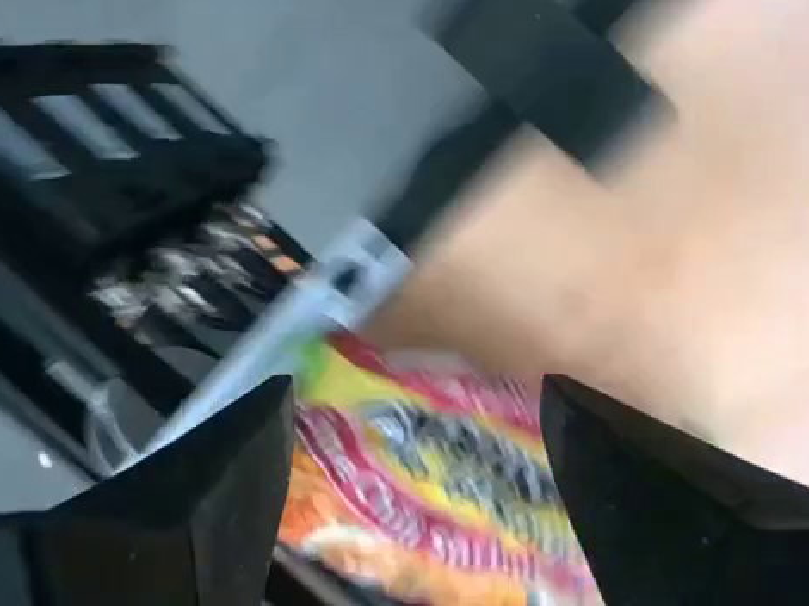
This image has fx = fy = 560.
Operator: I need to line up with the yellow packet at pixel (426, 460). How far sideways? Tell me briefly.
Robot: 0.4 centimetres right, approximately.
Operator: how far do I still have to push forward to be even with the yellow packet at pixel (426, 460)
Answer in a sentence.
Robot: I'd say 2.8 centimetres.
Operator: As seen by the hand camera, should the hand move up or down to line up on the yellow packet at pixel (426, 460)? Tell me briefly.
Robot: Down, in its own frame.
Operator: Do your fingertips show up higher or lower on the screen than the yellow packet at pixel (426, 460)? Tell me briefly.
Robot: In the photo, the fingertips appear higher than the yellow packet at pixel (426, 460).
